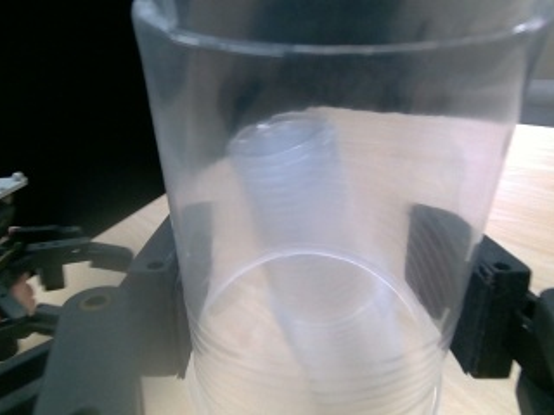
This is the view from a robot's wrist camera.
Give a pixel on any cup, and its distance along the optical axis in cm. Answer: (334, 215), 5.7 centimetres
